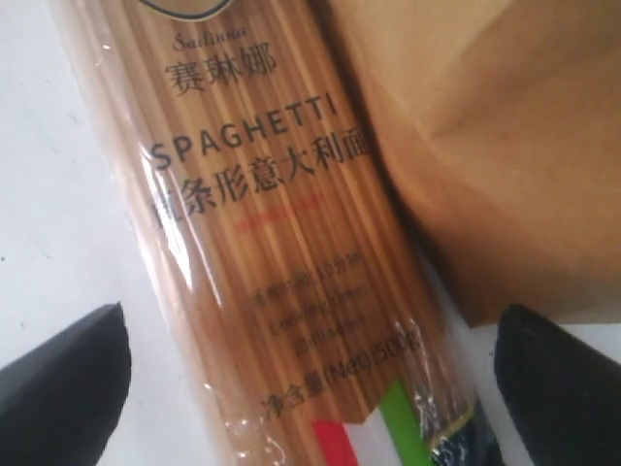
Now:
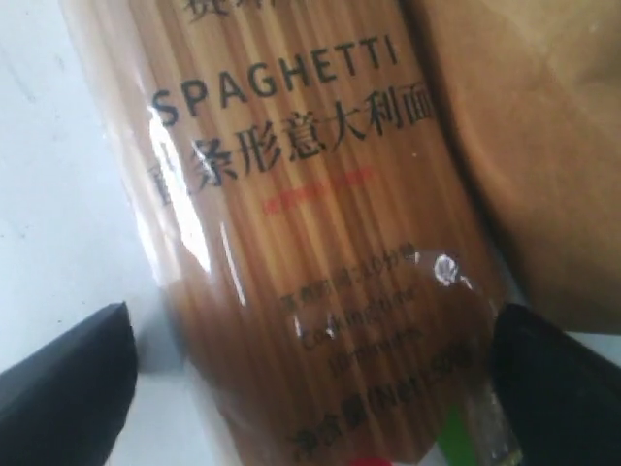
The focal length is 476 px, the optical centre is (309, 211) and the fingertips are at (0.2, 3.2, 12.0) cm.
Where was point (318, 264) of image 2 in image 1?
[280, 270]
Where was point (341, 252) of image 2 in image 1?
[298, 260]
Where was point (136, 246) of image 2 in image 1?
[137, 262]
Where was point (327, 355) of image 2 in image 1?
[290, 340]
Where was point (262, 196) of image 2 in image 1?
[235, 219]
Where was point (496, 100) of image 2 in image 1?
[399, 144]
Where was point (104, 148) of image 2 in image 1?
[111, 186]
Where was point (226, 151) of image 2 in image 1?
[207, 187]
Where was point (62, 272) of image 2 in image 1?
[78, 283]
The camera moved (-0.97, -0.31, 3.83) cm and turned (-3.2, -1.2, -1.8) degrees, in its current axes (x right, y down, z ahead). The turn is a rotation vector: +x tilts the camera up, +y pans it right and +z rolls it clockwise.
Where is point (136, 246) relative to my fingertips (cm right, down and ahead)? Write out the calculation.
In image 1: (137, 262)
Lens distortion: small
Without the rotation = (137, 262) rotated by (3.2, 1.2, 1.8) degrees = (148, 230)
Parallax in y = 230 − 246 = -16 px
Pixels from centre = 230 − 211 = 19 px
Depth = (focal length × move down − pixels from centre × move ahead) / parallax = (476 × (-0.31) − 19 × 3.83) / (-16) = (-147.56 − 72.77) / (-16) = -220.33 / (-16) = 13.8 cm
Right of the camera = (x − centre x) × depth / focal length = (136 − 309) × 13.8 / 476 = -5.0 cm
Down from the camera = (y − centre y) × depth / focal length = (246 − 211) × 13.8 / 476 = 1.0 cm
Offset = (right, down, depth) − fingertips = (-5.0, 1.0, 13.8) − (0.2, 3.2, 12.0) = (-5.2, -2.2, 1.8) cm
Between the fingers? no
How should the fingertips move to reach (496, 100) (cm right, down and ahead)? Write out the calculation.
In image 1: (399, 144)
Lens distortion: small
Without the rotation = (399, 144) rotated by (3.2, 1.2, 1.8) degrees = (413, 119)
Parallax in x = 413 − 496 = -83 px
Pixels from centre = 413 − 309 = 104 px
Depth = (focal length × move right − pixels from centre × move ahead) / parallax = (476 × (-0.97) − 104 × 3.83) / (-83) = (-461.72 − 398.32) / (-83) = -860.04 / (-83) = 10.4 cm
Right of the camera = (x − centre x) × depth / focal length = (496 − 309) × 10.4 / 476 = 4.1 cm
Down from the camera = (y − centre y) × depth / focal length = (100 − 211) × 10.4 / 476 = -2.4 cm
Offset = (right, down, depth) − fingertips = (4.1, -2.4, 10.4) − (0.2, 3.2, 12.0) = (3.9, -5.6, -1.6) cm
Between the fingers? no
